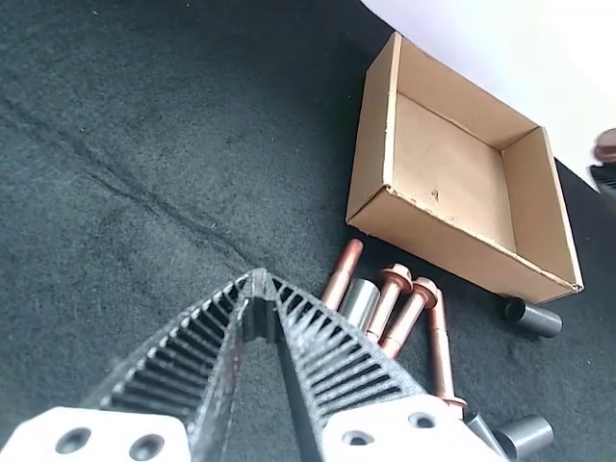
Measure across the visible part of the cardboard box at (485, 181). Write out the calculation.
Physical size ~ 21.5 cm
Edges: (359, 122), (567, 219)
Size in pixels = sqrt((567 - 359)**2 + (219 - 122)**2) = 230 px
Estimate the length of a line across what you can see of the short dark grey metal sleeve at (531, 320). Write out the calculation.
Physical size ~ 2.0 cm
Edges: (528, 329), (537, 307)
Size in pixels = sqrt((537 - 528)**2 + (329 - 307)**2) = 24 px
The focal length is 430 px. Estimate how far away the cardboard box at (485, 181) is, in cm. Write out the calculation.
Depth = focal length * physical size / size in pixels = 430 * 21.5 / 230 = 40.2 cm
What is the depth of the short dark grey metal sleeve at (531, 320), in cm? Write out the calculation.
Depth = focal length * physical size / size in pixels = 430 * 2.0 / 24 = 35.8 cm
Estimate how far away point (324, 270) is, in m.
0.299
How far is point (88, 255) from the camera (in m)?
0.237
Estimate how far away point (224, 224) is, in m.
0.284
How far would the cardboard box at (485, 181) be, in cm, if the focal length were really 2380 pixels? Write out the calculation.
Depth = focal length * physical size / size in pixels = 2380 * 21.5 / 230 = 222.5 cm
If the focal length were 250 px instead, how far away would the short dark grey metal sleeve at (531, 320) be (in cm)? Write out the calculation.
Depth = focal length * physical size / size in pixels = 250 * 2.0 / 24 = 20.8 cm
